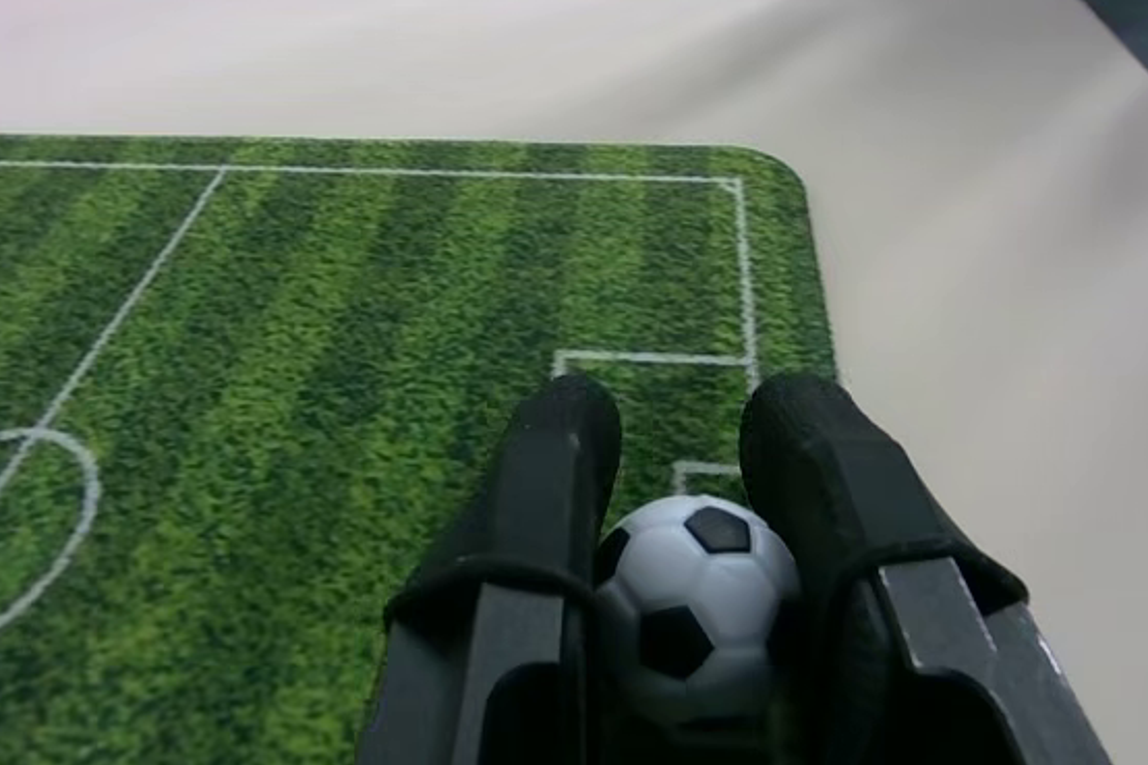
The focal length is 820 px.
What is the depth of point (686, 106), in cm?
19.0
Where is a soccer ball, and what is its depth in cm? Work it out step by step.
Pixel: (695, 575)
Opposite edges: (698, 496), (698, 726)
Apparent size = 726 - 496 = 230 px
Physical size ≈ 2.1 cm
Distance = focal length × physical size / apparent size = 820 × 2.1 / 230 = 7.5 cm
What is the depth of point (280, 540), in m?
0.110
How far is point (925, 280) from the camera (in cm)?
14.3
